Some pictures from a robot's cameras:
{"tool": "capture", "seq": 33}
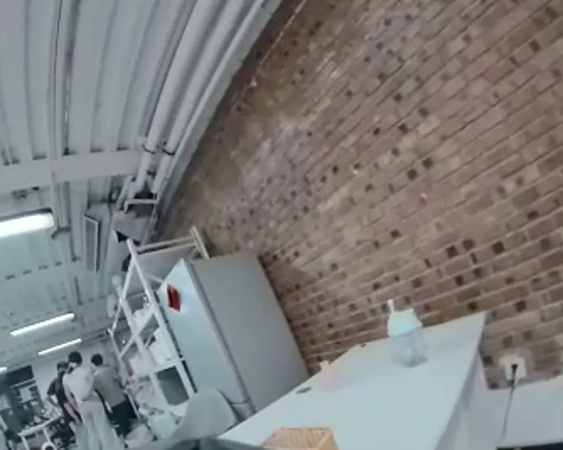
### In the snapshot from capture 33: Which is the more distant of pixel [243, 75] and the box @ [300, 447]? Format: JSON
{"estimate": "pixel [243, 75]"}

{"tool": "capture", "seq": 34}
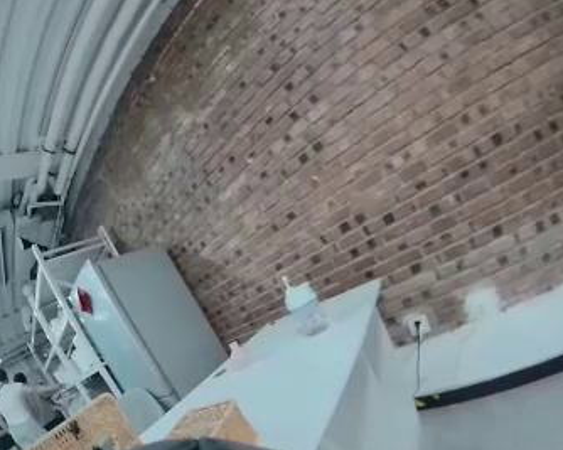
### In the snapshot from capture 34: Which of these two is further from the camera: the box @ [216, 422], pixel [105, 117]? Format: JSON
{"estimate": "pixel [105, 117]"}

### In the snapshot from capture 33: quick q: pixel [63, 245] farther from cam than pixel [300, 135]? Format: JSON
{"estimate": true}

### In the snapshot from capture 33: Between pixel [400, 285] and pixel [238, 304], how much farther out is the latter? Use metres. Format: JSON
{"estimate_m": 0.19}

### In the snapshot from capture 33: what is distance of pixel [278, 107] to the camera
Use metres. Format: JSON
{"estimate_m": 1.55}

